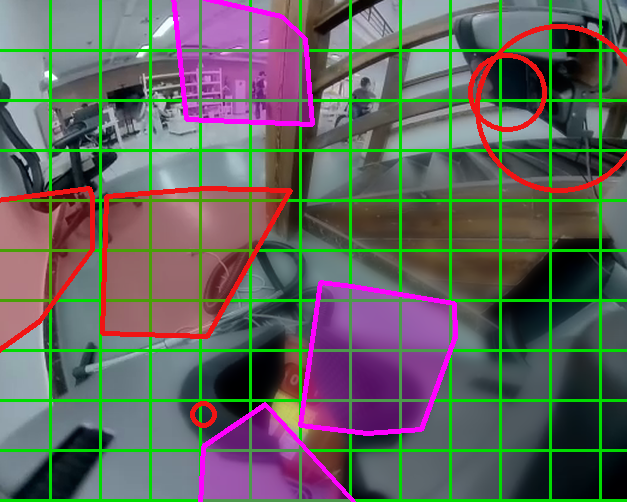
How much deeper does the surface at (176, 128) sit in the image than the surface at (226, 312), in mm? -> Roughly 2797 millimeters.
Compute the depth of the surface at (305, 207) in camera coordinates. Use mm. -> 931 millimeters from the camera.
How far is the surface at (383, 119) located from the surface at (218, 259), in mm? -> roughly 852 millimeters
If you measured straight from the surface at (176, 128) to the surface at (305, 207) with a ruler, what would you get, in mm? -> Looks like 5298 millimeters.
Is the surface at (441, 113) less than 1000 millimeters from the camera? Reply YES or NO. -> NO
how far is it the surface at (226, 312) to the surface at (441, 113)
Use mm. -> approx 2159 millimeters
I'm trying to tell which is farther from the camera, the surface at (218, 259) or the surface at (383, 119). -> The surface at (218, 259) is further away.
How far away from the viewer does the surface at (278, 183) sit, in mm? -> Roughly 749 millimeters from the viewpoint.
